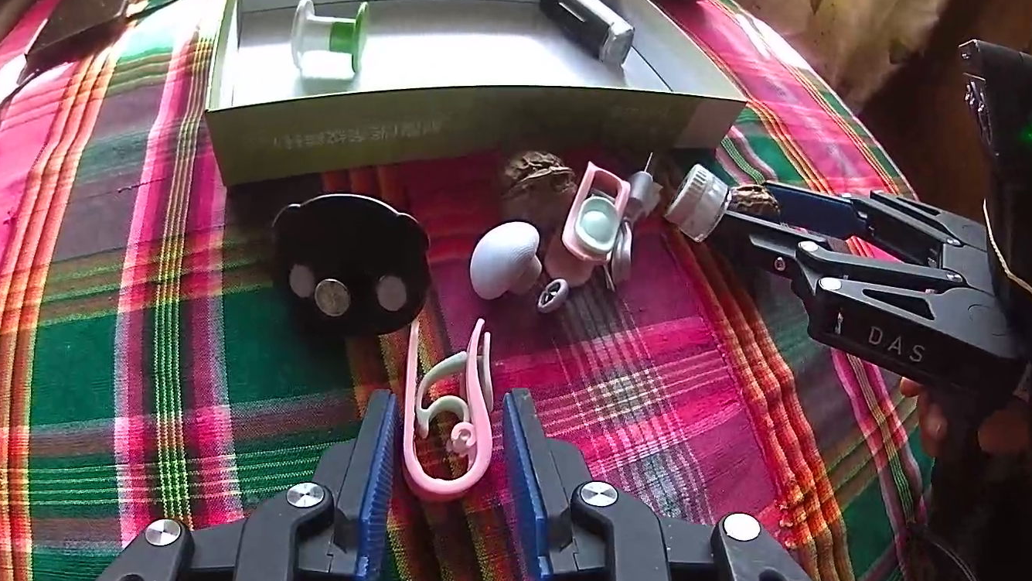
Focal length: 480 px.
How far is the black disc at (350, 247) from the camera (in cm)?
13.7
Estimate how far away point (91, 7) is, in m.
0.217
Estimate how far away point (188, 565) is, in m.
0.059
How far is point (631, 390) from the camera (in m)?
0.142
